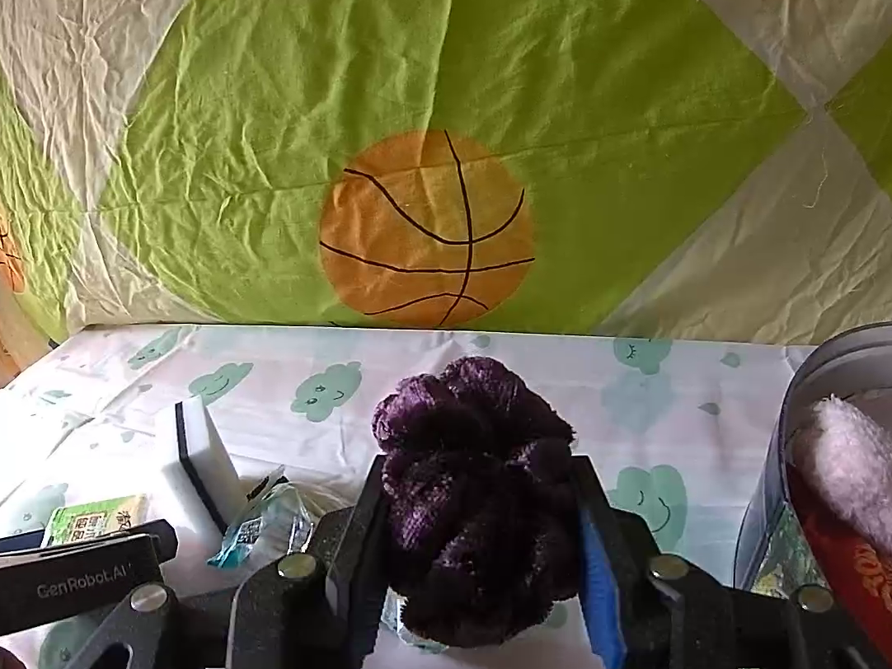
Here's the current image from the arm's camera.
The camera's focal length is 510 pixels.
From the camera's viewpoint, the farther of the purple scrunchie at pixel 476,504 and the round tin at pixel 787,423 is the round tin.
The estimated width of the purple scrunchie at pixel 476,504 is 4 cm.
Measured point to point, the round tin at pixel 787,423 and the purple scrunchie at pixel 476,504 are 13 cm apart.
